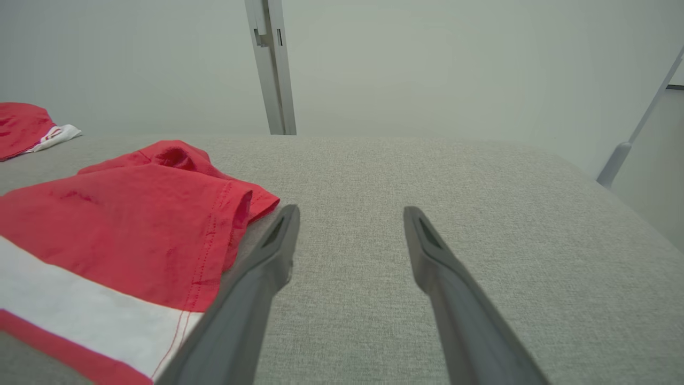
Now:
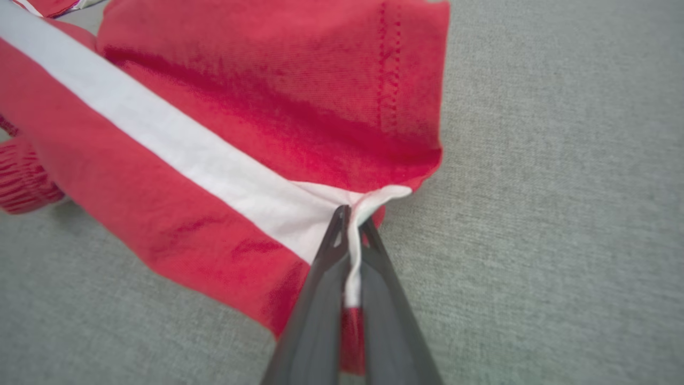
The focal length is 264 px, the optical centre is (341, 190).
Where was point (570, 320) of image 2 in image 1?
[344, 325]
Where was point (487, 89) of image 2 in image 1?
[323, 211]
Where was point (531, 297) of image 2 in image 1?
[327, 318]
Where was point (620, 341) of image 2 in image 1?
[366, 332]
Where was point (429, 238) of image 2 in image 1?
[281, 297]
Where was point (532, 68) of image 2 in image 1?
[349, 197]
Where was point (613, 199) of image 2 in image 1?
[374, 263]
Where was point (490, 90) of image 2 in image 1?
[324, 212]
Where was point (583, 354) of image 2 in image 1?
[348, 341]
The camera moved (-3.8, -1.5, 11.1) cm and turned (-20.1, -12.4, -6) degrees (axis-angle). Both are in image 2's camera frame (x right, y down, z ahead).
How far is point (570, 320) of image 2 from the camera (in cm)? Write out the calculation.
Same point in image 1: (344, 325)
Lens distortion: too large to triangulate
Depth ≈ 8.2 cm
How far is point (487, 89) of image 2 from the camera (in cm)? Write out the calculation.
Same point in image 1: (323, 211)
Lens distortion: small
With the camera's turn undone = (323, 211) rotated by (20.1, 12.4, 6) degrees = (384, 117)
Parallax in x = 384 - 487 = -103 px
Pixels from centre = 384 - 341 = 43 px
Depth = (focal length * move right - pixels from centre * move ahead) / parallax = (264 * (-3.8) - 43 * 11.1) / (-103) = (-1003.2 - 477.3) / (-103) = -1480.5 / (-103) = 14.4 cm
